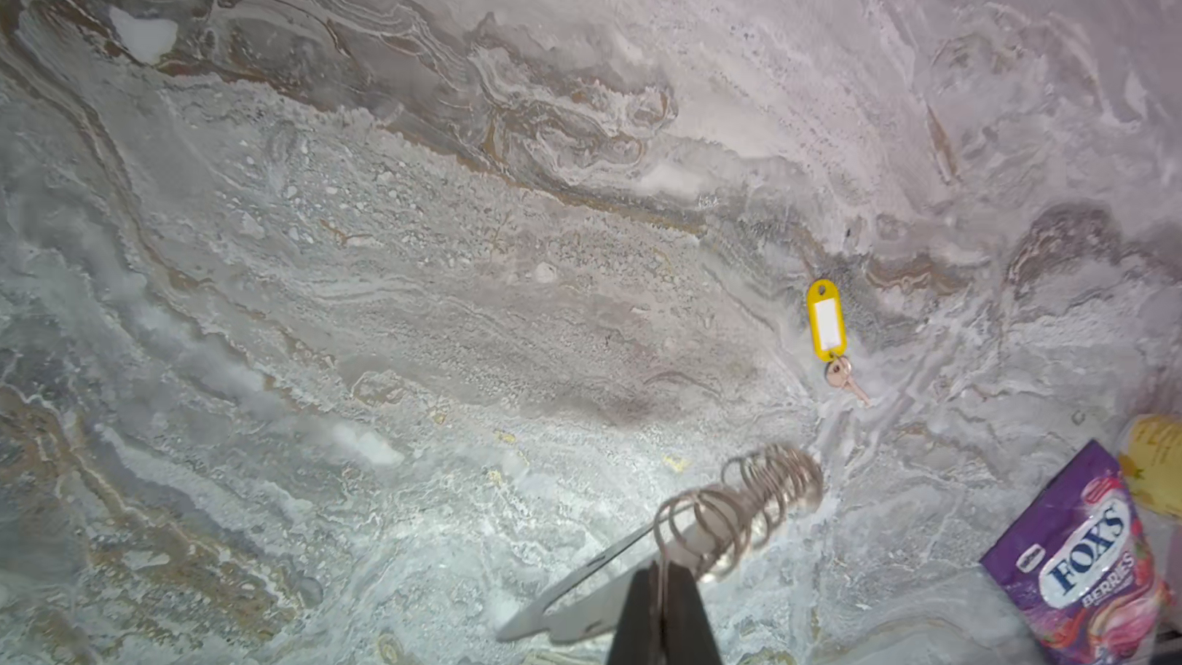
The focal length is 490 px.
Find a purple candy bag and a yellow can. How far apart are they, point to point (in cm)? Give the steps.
Purple candy bag: at (1083, 566), depth ≈ 37.2 cm
Yellow can: at (1175, 473), depth ≈ 37.0 cm
Offset in the image plane ≈ 9.5 cm
Depth offset = 37.2 − 37.0 = 0.2 cm
Distance = √(offset in the image plane² + depth offset²) = √(9.5² + 0.2²) = 9.5 cm
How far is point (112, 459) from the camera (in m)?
0.207
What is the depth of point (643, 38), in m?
0.254
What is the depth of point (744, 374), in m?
0.294
